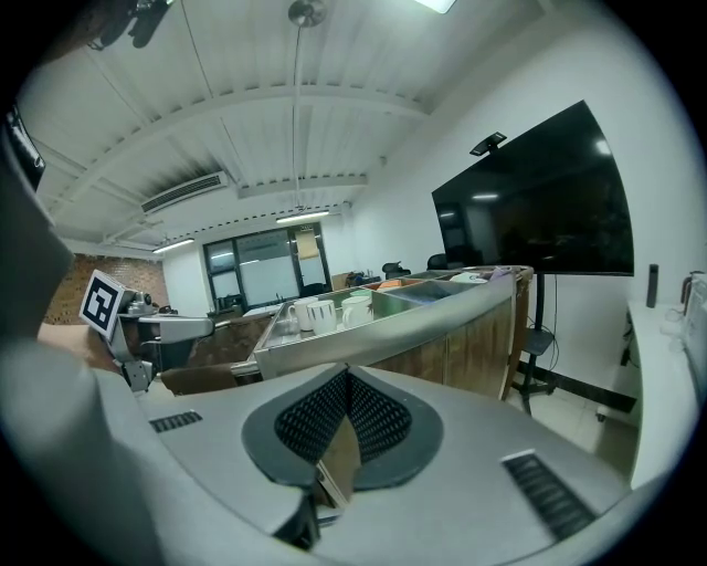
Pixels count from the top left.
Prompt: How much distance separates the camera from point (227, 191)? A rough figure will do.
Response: 1.9 meters.

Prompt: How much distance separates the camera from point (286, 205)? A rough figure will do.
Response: 3.6 meters.

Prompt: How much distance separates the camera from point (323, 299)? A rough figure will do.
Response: 0.7 meters.

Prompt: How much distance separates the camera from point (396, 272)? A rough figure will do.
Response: 2.2 meters.

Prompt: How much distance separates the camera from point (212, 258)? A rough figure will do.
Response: 3.9 meters.

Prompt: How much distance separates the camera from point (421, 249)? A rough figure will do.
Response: 2.1 meters.

